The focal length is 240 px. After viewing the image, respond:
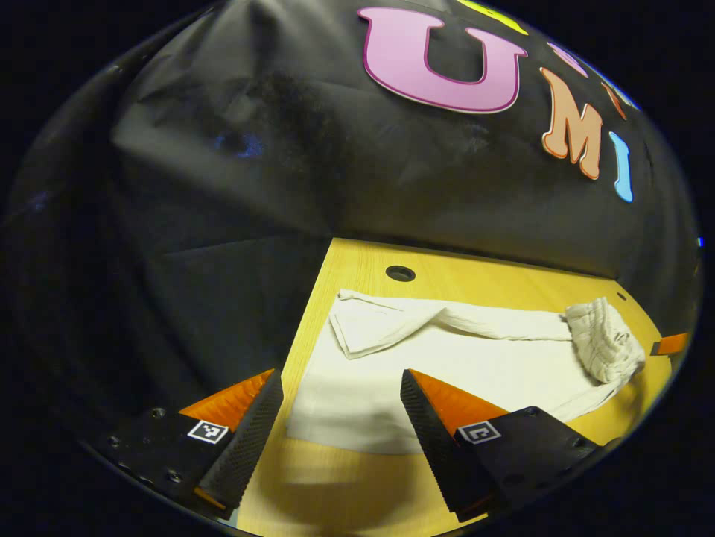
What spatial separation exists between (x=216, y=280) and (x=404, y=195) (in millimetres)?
432

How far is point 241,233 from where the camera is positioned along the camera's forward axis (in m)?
0.429

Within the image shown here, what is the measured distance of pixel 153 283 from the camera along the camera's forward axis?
15.30 inches

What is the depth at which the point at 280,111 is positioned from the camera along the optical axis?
11.80 inches

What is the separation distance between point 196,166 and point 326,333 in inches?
15.55

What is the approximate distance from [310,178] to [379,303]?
0.273m

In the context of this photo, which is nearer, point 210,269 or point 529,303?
point 529,303

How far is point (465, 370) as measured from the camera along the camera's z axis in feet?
0.678

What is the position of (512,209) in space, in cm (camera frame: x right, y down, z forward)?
(34.4, -14.9, 43.2)

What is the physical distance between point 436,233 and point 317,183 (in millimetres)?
267

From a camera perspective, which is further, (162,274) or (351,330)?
(162,274)

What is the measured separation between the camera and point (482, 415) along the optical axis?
77 mm

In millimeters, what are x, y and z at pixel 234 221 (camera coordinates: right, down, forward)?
(-238, -104, 411)

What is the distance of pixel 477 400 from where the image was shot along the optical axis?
0.091 metres

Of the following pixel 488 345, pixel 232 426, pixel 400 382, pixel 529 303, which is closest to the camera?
pixel 232 426

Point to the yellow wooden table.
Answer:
(346, 500)

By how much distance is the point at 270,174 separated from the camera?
37.3 cm

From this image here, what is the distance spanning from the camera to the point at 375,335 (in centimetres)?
24.7
